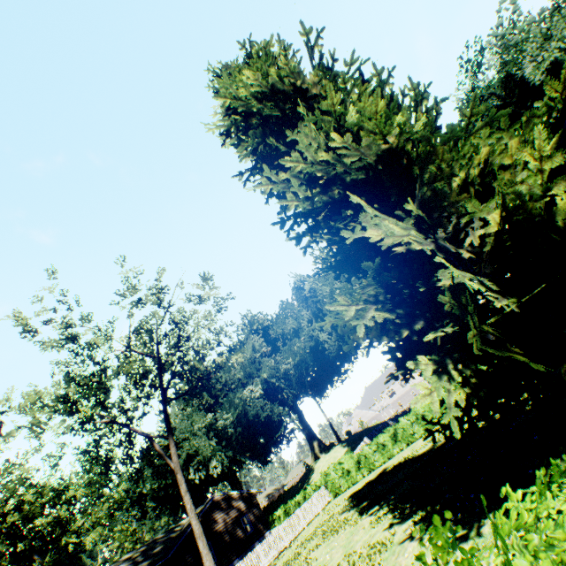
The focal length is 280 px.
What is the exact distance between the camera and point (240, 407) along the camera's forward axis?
39.3 m

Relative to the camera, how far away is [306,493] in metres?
36.2

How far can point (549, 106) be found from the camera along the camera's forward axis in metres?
5.73

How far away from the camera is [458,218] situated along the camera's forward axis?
7145mm

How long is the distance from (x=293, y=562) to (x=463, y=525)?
1350 cm

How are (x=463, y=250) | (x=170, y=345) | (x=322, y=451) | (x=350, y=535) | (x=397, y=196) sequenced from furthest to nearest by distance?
(x=322, y=451), (x=170, y=345), (x=350, y=535), (x=397, y=196), (x=463, y=250)

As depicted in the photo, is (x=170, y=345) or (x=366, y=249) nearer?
(x=366, y=249)

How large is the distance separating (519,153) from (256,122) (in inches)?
373

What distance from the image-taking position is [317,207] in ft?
31.6

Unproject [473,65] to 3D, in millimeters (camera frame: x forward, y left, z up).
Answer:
(26078, -17562, 20007)

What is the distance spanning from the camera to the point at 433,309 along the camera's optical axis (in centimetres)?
753

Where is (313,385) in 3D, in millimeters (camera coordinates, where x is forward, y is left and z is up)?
(52406, -5650, -18915)

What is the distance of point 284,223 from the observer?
39.0ft

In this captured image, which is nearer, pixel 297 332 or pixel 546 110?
pixel 546 110

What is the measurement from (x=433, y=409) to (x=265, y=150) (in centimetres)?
1086

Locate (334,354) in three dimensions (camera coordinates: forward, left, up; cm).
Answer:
(3578, -654, -900)

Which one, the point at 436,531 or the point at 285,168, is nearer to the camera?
the point at 436,531

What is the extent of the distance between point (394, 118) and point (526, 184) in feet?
14.6

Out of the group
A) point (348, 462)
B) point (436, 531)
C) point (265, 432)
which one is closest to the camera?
point (436, 531)

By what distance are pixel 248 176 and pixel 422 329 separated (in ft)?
33.8

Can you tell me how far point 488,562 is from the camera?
200 inches

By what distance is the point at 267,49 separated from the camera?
12.3 m

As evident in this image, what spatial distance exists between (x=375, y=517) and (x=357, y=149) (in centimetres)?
1478
